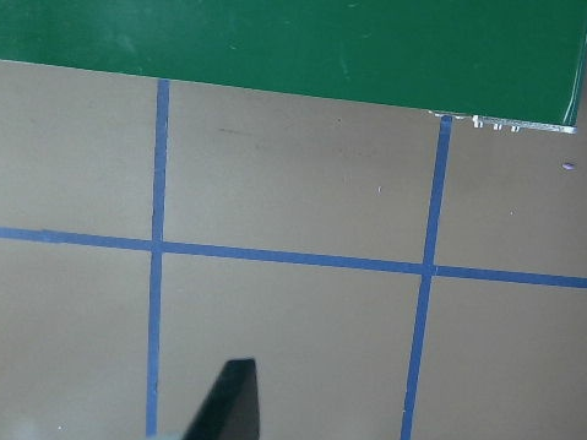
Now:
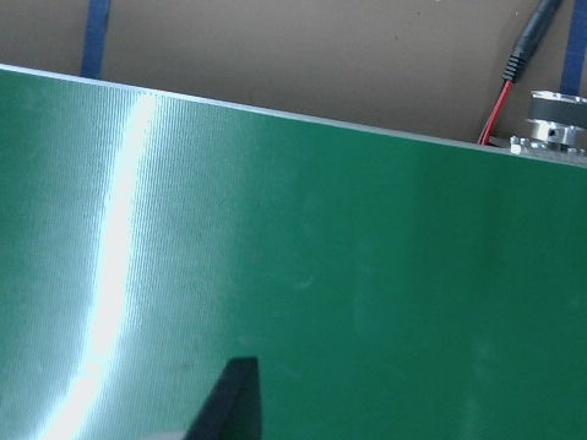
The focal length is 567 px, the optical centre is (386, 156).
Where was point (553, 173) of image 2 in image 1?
out of view
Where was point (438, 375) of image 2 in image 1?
[396, 29]
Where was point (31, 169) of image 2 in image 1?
out of view
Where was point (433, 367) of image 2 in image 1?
[393, 24]
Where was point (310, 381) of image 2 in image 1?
[325, 36]
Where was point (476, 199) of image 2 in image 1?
out of view
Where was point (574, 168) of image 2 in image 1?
out of view
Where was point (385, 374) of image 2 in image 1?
[367, 30]
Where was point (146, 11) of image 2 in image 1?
out of view
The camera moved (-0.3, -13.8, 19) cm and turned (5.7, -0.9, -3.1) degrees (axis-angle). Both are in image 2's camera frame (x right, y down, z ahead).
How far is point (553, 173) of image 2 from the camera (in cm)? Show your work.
Match in image 1: out of view, so can't triangulate
Depth ≈ 22.3 cm
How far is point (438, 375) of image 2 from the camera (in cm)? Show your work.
Match in image 1: (396, 29)
Lens distortion: small
Corrected for the turn = (396, 29) rotated by (-5.7, 0.9, 3.1) degrees = (410, 88)
Shift in y = 88 − 375 = -287 px
Pixels from centre = 88 − 156 = -68 px
Depth = (focal length × move down − pixels from centre × move ahead) ÷ shift = (567 × (-13.8) − (-68) × 19) ÷ (-287) = (-7824.6 − (-1292)) ÷ (-287) = -6532.6 ÷ (-287) = 22.8 cm
